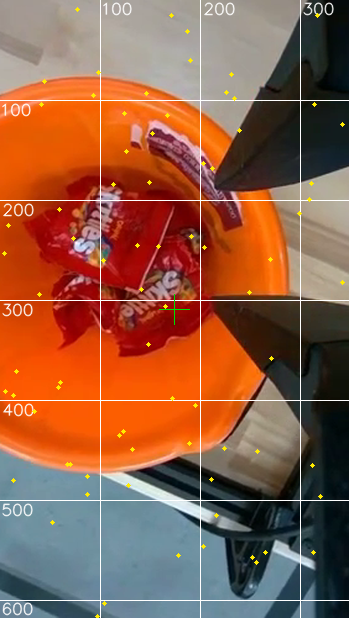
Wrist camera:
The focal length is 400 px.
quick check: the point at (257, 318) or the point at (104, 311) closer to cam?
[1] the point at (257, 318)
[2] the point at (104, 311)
[1] the point at (257, 318)
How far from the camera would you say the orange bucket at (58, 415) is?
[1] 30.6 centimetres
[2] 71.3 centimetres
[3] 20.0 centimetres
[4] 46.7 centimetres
[3] 20.0 centimetres
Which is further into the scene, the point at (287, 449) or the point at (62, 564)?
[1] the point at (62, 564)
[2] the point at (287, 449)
[1] the point at (62, 564)
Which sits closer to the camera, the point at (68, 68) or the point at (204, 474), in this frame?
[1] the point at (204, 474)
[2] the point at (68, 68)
[2] the point at (68, 68)
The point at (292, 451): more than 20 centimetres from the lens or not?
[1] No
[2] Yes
[2] Yes
